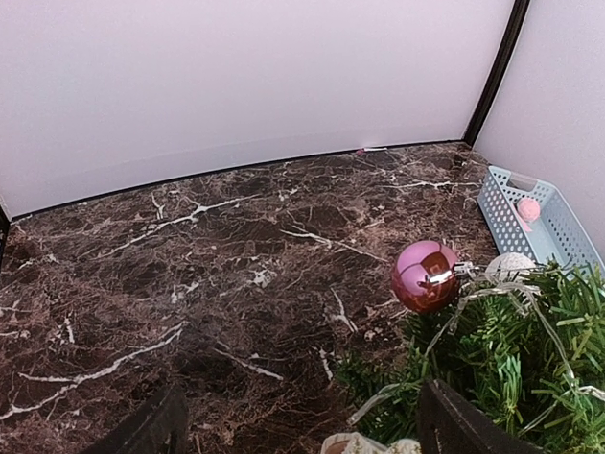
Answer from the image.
how much further is the point at <50, 101> than the pink bauble @ <426, 276> from the cam
Answer in mm. Answer in JSON.
Answer:
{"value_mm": 186}
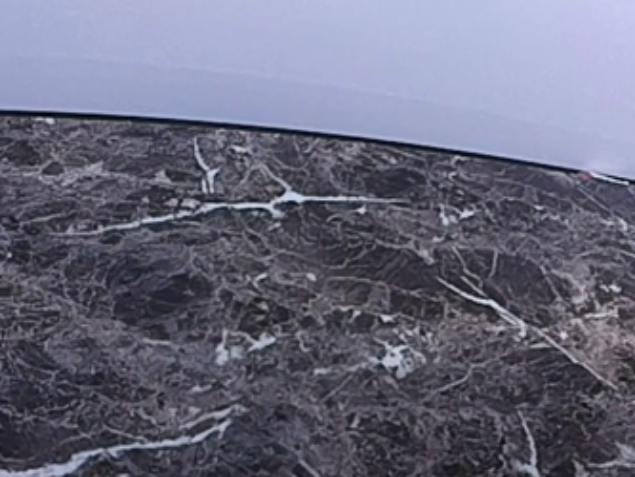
how much further is the point at <271, 29> than the point at <31, 195> from the cam
Answer in mm. Answer in JSON.
Answer:
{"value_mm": 97}
